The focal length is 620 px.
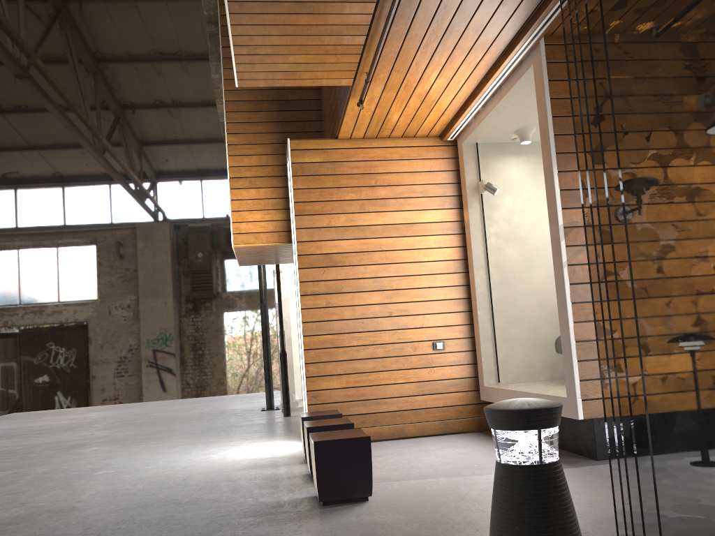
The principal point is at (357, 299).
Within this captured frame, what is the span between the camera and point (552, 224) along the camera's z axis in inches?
174

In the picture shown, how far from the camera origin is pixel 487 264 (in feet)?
20.3

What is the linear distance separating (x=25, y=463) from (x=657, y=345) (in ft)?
21.4

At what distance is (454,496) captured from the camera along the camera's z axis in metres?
3.68

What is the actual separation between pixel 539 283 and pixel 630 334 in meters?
4.58

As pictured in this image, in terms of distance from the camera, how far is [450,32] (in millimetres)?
4311

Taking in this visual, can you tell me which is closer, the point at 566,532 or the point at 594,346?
the point at 566,532

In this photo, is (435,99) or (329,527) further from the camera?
(435,99)

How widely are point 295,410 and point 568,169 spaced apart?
674 centimetres

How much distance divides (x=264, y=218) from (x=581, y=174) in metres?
5.65

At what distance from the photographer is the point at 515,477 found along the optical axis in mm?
2053

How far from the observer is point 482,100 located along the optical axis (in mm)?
5409

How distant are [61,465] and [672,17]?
627 centimetres

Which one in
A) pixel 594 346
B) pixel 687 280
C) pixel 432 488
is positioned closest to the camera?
pixel 687 280

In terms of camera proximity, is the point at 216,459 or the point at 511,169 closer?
the point at 216,459

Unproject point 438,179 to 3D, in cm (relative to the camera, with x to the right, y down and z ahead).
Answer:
(83, -124, 640)

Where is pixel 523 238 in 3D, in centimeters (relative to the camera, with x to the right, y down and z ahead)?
(168, -61, 628)

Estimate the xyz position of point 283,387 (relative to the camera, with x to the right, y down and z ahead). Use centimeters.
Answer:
(-112, 134, 930)

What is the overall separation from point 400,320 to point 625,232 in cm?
441

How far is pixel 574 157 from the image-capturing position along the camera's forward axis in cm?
440

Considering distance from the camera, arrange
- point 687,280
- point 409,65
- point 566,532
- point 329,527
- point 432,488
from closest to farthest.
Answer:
point 687,280 < point 566,532 < point 329,527 < point 432,488 < point 409,65

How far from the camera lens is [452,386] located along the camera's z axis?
6.21m

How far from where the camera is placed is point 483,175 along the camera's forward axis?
628 cm
